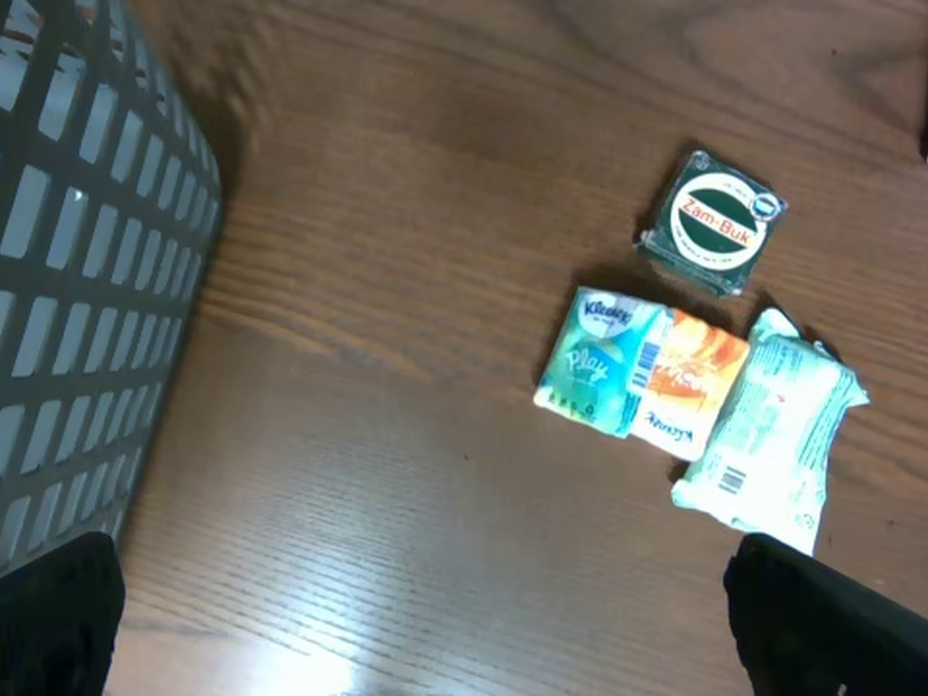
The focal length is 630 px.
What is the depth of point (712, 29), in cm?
38.7
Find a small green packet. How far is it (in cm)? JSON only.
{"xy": [720, 211], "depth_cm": 35.8}
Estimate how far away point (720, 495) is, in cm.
35.2
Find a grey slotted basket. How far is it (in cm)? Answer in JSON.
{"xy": [41, 258], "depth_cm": 19.9}
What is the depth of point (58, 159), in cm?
19.2
